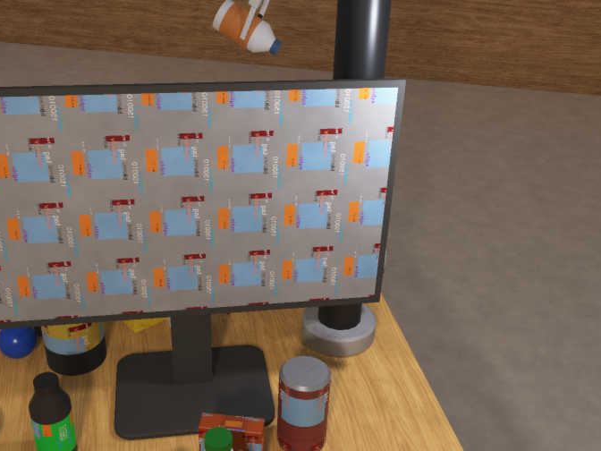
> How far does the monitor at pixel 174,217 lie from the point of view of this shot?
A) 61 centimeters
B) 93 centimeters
B
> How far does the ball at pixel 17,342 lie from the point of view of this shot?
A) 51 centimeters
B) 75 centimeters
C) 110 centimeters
C
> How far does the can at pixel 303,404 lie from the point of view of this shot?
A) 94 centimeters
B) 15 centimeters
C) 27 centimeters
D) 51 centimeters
A
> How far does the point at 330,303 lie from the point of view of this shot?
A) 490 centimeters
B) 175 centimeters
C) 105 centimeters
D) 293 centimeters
C
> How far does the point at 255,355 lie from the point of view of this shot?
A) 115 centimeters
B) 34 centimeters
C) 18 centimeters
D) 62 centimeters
A
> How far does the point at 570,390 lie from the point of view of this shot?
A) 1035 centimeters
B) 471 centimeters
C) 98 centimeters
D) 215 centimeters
D
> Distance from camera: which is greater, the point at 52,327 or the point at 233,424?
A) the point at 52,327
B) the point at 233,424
A
